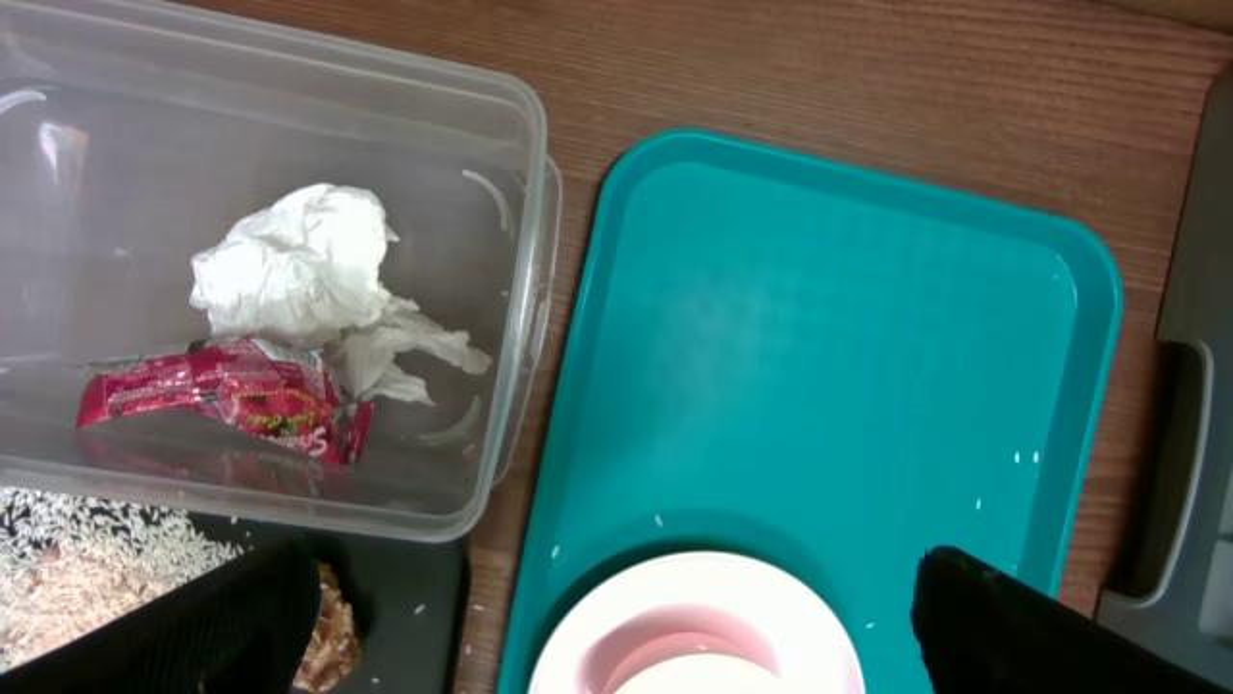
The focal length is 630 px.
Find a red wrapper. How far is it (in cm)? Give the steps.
Location: (259, 386)
Opposite edges: (101, 374), (370, 411)
Size in pixels = sqrt((370 - 101)^2 + (411 - 374)^2) = 272 px
Real size: about 12.5 cm
Depth = focal length * real size / size in pixels = 630 * 12.5 / 272 = 29.0 cm
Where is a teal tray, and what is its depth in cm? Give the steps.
Location: (844, 328)
Opposite edges: (556, 401), (1072, 520)
Size in pixels = sqrt((1072 - 556)^2 + (520 - 401)^2) = 530 px
Real size: about 30.4 cm
Depth = focal length * real size / size in pixels = 630 * 30.4 / 530 = 36.1 cm
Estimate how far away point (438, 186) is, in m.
0.336
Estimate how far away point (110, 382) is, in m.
0.290
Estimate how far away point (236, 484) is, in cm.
25.6
